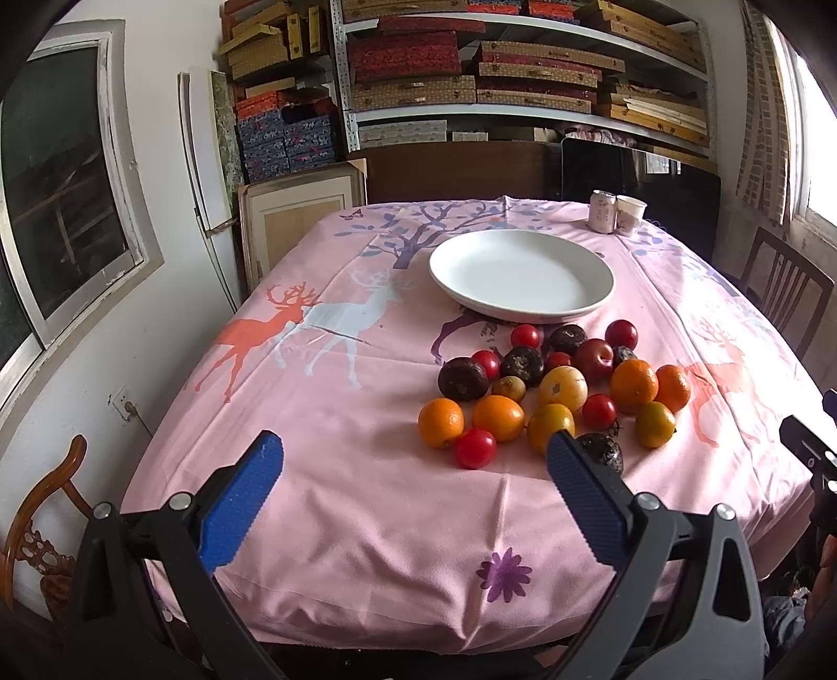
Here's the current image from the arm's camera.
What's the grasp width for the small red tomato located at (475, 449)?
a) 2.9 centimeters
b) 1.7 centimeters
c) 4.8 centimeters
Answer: a)
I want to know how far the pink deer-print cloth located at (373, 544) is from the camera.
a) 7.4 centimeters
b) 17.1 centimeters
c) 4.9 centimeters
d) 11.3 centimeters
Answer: b)
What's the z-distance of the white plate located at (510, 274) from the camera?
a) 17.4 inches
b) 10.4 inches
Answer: a)
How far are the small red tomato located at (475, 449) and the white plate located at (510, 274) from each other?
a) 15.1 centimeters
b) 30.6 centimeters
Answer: b)
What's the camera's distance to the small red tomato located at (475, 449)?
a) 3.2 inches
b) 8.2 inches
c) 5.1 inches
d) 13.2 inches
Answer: b)
